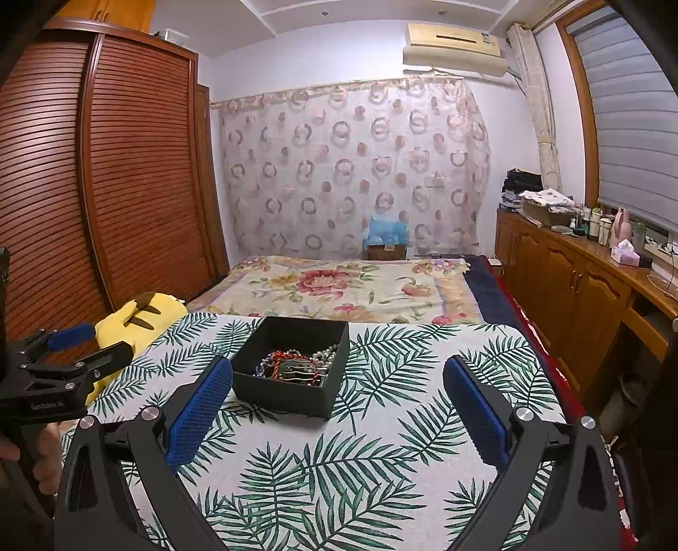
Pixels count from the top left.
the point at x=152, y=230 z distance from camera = 0.93 m
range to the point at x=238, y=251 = 2.41 m
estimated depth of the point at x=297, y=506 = 0.18 m
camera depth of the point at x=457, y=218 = 1.95 m
